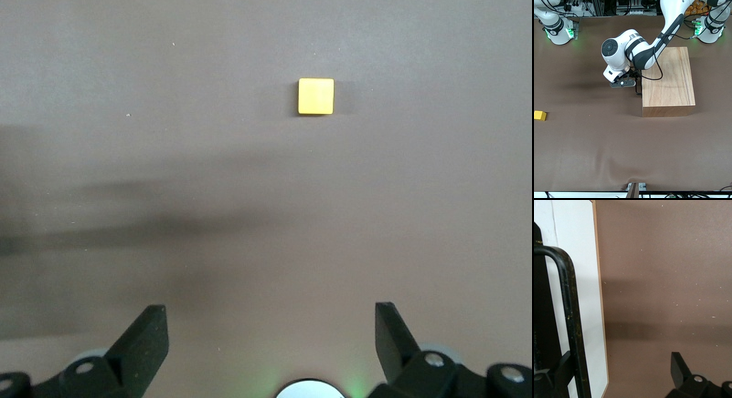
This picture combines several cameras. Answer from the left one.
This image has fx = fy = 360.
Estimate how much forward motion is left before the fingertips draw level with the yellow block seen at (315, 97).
It's 36.9 centimeters.
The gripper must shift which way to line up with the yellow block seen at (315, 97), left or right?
Right, as far as I can tell.
